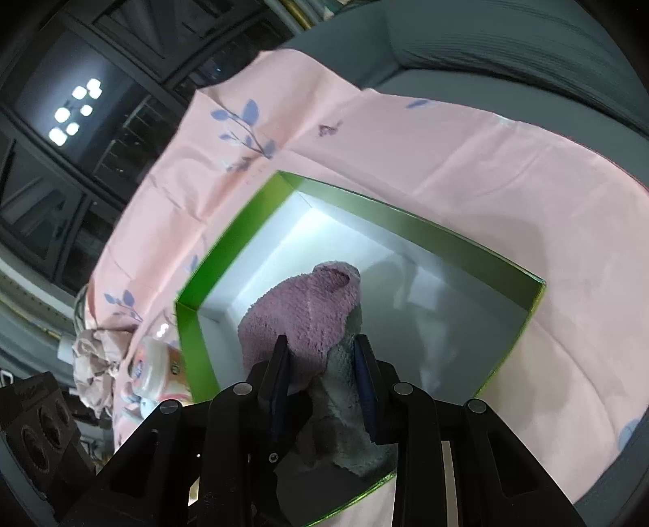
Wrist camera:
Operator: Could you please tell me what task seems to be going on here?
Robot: Moving cloths into or out of a box.
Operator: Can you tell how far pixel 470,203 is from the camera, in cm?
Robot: Approx. 20.0 centimetres.
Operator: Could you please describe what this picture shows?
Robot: A black gripper reaches into a white box with a green rim that holds a purple cloth and a grayish cloth, all resting on a pink fabric with a leaf pattern.
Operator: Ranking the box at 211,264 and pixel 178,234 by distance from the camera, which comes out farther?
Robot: Pixel 178,234.
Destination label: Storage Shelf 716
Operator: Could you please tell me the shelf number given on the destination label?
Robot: The destination label gives shelf number 716.
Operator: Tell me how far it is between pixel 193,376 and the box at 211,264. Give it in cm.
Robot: Approx. 12.6 centimetres.
